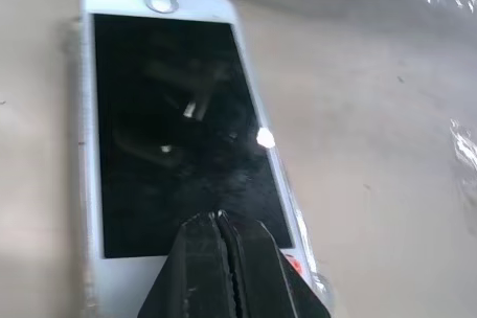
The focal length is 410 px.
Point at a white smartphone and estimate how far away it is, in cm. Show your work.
Pixel: (177, 136)
Edges: (81, 163), (266, 121)
Size in pixels = sqrt((266 - 81)^2 + (163 - 121)^2) = 190 px
True size ≈ 5.8 cm
Distance = focal length * true size / size in pixels = 410 * 5.8 / 190 = 12.5 cm
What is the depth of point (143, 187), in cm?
10.7
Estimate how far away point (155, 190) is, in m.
0.108
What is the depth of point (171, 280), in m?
0.070
